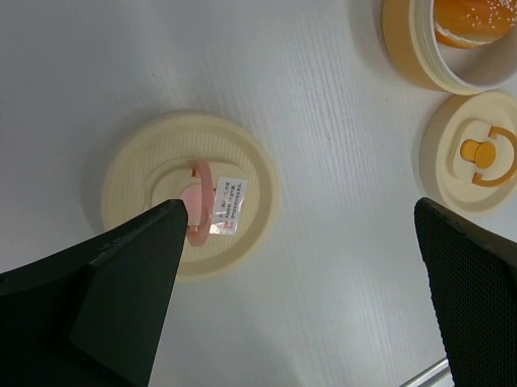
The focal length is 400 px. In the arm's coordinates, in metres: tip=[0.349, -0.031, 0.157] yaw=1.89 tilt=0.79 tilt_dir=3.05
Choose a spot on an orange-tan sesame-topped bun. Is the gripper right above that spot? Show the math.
Orange-tan sesame-topped bun: pixel (475, 4)
Where the gripper would land: (228, 159)
Gap right in the image ≈ 0.161 m
Gap up in the image ≈ 0.103 m
Image right, in the arm's axes = (cos(yaw), sin(yaw)) = (cos(1.89), sin(1.89)) = (-0.314, 0.949)
Image up, in the arm's axes = (-sin(yaw), cos(yaw)) = (-0.949, -0.314)
Move = gap right * image right + gap up * image up = 0.161 * (-0.314, 0.949) + 0.103 * (-0.949, -0.314) = (-0.148, 0.120) m
Target = tip + move = (0.349, -0.031) + (-0.148, 0.120) = (0.201, 0.089) m
Length of the move = sqrt((-0.148)^2 + 0.120^2) = 0.191 m
Lined up (within 0.02 m)? 0.191 >= 0.02, so no
